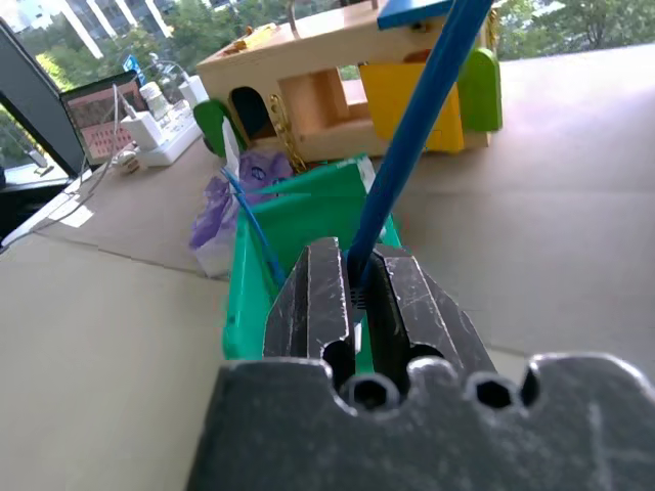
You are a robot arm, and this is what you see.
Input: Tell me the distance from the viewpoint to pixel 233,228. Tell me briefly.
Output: Depth: 0.383 metres.
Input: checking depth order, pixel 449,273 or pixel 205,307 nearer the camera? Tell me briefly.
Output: That's pixel 449,273.
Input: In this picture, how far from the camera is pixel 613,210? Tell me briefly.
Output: About 0.306 metres.
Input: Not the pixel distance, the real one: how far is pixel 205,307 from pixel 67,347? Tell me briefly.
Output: It comes to 0.171 metres.
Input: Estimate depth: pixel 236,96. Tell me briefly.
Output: I'd estimate 0.487 metres.
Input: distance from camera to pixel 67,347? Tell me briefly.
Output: Somewhere near 0.432 metres.
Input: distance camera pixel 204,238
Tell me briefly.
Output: Roughly 0.419 metres from the viewpoint.
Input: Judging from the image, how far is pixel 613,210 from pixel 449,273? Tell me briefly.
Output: Around 0.133 metres.
